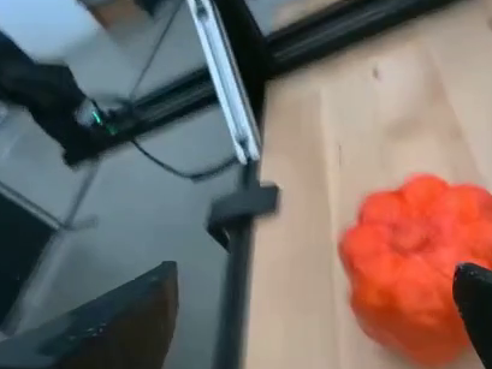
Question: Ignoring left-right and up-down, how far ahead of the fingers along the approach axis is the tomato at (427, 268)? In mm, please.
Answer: 35mm

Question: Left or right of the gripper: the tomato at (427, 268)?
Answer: right

